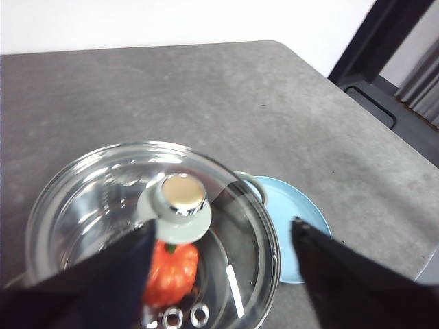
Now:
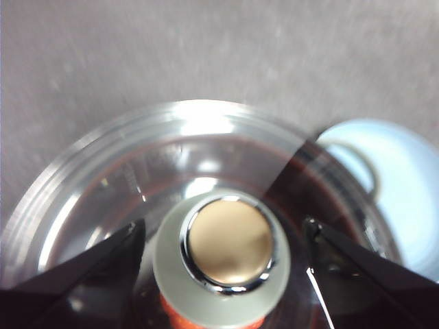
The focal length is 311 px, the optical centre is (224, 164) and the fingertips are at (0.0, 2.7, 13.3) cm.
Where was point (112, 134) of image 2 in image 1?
[103, 152]
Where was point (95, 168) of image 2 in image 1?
[89, 173]
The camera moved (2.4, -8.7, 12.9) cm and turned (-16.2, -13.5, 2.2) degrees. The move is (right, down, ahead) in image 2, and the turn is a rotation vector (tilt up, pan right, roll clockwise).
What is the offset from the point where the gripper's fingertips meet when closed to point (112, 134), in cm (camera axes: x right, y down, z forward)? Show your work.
Same point in image 1: (103, 152)
Lens distortion: small
Without the rotation = (103, 152) rotated by (16.2, 13.5, -2.2) degrees = (176, 67)
Parallax in y = 67 - 134 = -67 px
Pixels from centre = 67 - 164 = -97 px
Depth = (focal length * move down - pixels from centre * move ahead) / parallax = (311 * (-8.7) - (-97) * 12.9) / (-67) = (-2705.7 - (-1251.3)) / (-67) = -1454.4 / (-67) = 21.7 cm
Right of the camera = (x - centre x) * depth / focal length = (112 - 224) * 21.7 / 311 = -7.8 cm
Down from the camera = (y - centre y) * depth / focal length = (134 - 164) * 21.7 / 311 = -2.1 cm
From the fingertips = (right, down, depth) - fingertips = (-7.8, -2.1, 21.7) - (0.0, 2.7, 13.3) = (-7.8, -4.8, 8.4) cm
Between the fingers? no
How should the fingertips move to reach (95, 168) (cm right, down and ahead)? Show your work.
Same point in image 1: (89, 173)
Lens distortion: small
Without the rotation = (89, 173) rotated by (16.2, 13.5, -2.2) degrees = (166, 89)
Parallax in y = 89 - 168 = -79 px
Pixels from centre = 89 - 164 = -75 px
Depth = (focal length * move down - pixels from centre * move ahead) / parallax = (311 * (-8.7) - (-75) * 12.9) / (-79) = (-2705.7 - (-967.5)) / (-79) = -1738.2 / (-79) = 22.0 cm
Right of the camera = (x - centre x) * depth / focal length = (95 - 224) * 22.0 / 311 = -9.1 cm
Down from the camera = (y - centre y) * depth / focal length = (168 - 164) * 22.0 / 311 = 0.3 cm
From the fingertips = (right, down, depth) - fingertips = (-9.1, 0.3, 22.0) - (0.0, 2.7, 13.3) = (-9.1, -2.4, 8.7) cm
Between the fingers? no
